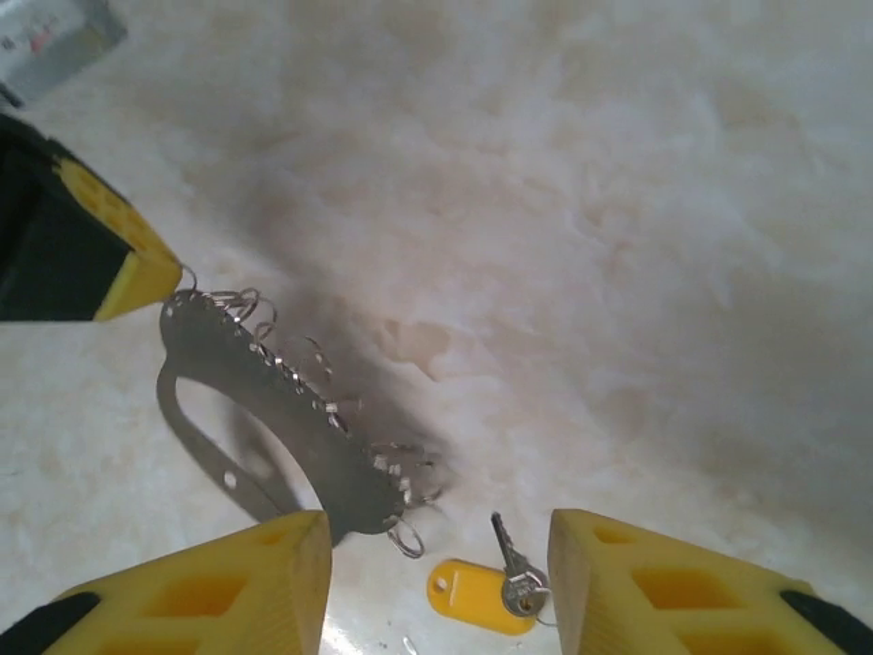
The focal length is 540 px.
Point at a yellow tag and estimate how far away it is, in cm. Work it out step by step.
Position in the image: (461, 587)
Endpoints: (475, 624), (490, 568)
Size in the image = √((490 - 475)² + (624 - 568)²) = 58 px
Actual size ≈ 2.3 cm
Distance = focal length × actual size / size in the image = 540 × 2.3 / 58 = 21.4 cm
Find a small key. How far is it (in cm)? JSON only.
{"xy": [525, 586], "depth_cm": 22.2}
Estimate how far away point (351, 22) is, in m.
0.377
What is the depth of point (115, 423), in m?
0.331
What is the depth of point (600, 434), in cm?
23.2
